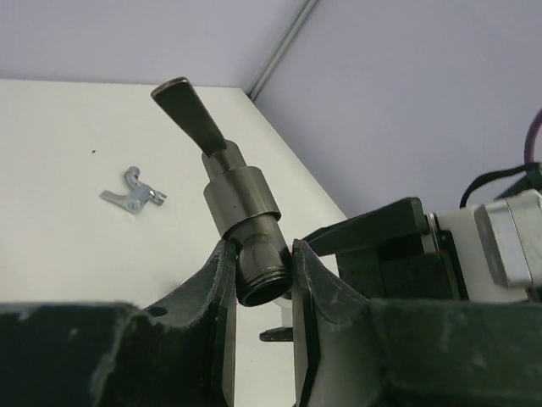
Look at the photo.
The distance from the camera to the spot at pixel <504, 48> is 65.2cm.
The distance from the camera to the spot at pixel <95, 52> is 62.6cm.
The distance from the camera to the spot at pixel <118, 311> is 3.6cm.
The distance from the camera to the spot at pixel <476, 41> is 67.7cm.
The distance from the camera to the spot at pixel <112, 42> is 63.0cm.
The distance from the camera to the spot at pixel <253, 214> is 13.9cm.
